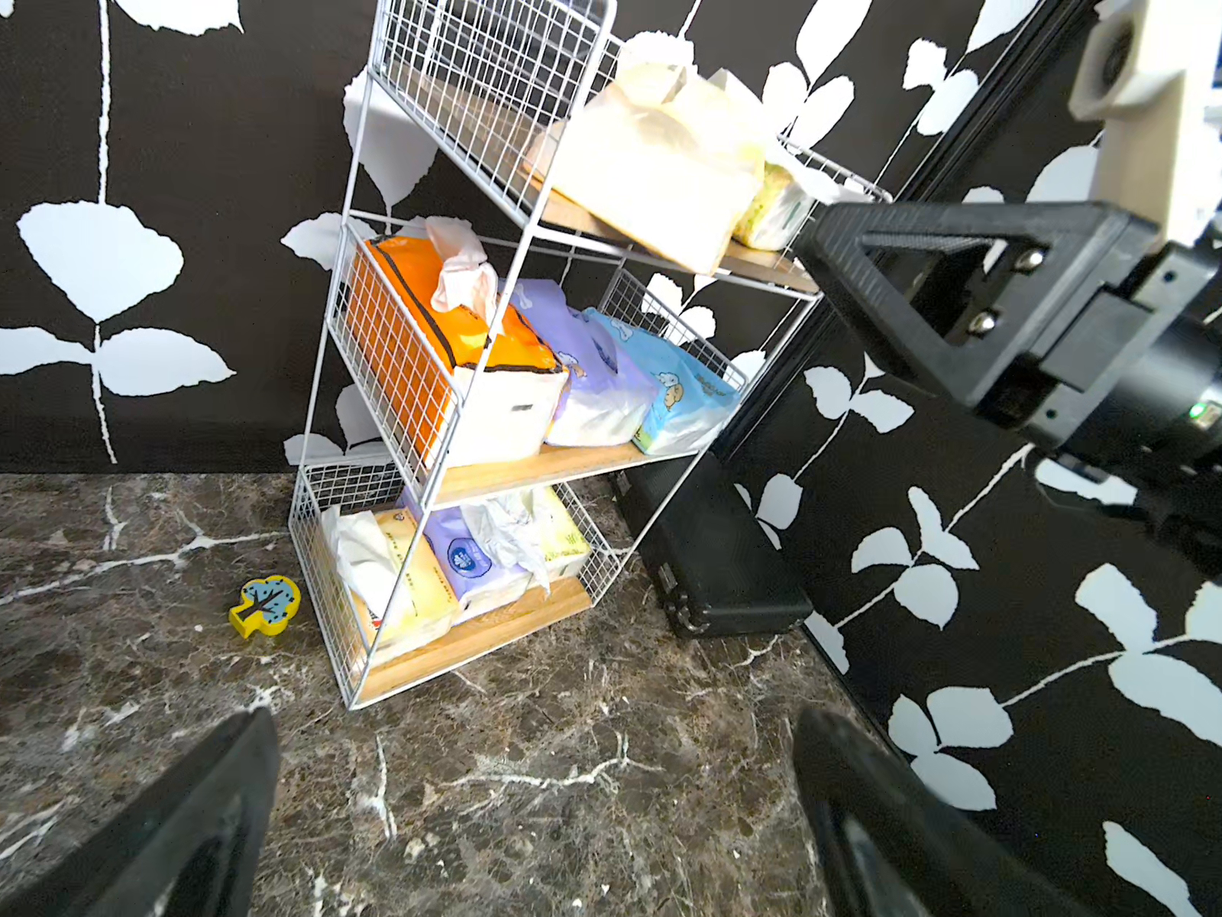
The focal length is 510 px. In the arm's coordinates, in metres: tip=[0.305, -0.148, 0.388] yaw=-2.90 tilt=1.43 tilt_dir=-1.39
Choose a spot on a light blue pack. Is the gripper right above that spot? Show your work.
Light blue pack: pixel (674, 398)
Spot straight below the gripper: below the image
Offset right in the image: about 0.146 m
Offset up in the image: about 0.321 m
Image right, in the arm's axes = (cos(yaw), sin(yaw)) = (cos(-2.90), sin(-2.90)) = (-0.971, -0.239)
Image up, in the arm's axes = (-sin(yaw), cos(yaw)) = (0.239, -0.971)
Move = offset right * image right + offset up * image up = 0.146 * (-0.971, -0.239) + 0.321 * (0.239, -0.971) = (-0.065, -0.347) m
Target = tip + move = (0.305, -0.148) + (-0.065, -0.347) = (0.240, -0.495) m
Distance to move = sqrt((-0.065)^2 + (-0.347)^2) = 0.353 m
Lined up (within 0.02 m)? 0.353 >= 0.02, so no
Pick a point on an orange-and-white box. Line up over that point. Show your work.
Orange-and-white box: pixel (460, 350)
Spot straight below the gripper: below the image
Offset right in the image: about -0.032 m
Offset up in the image: about 0.223 m
Image right, in the arm's axes = (cos(yaw), sin(yaw)) = (cos(-2.90), sin(-2.90)) = (-0.971, -0.239)
Image up, in the arm's axes = (-sin(yaw), cos(yaw)) = (0.239, -0.971)
Move = offset right * image right + offset up * image up = -0.032 * (-0.971, -0.239) + 0.223 * (0.239, -0.971) = (0.084, -0.209) m
Target = tip + move = (0.305, -0.148) + (0.084, -0.209) = (0.389, -0.357) m
Distance to move = sqrt(0.084^2 + (-0.209)^2) = 0.225 m
Lined up already (within 0.02 m)? 0.225 >= 0.02, so no
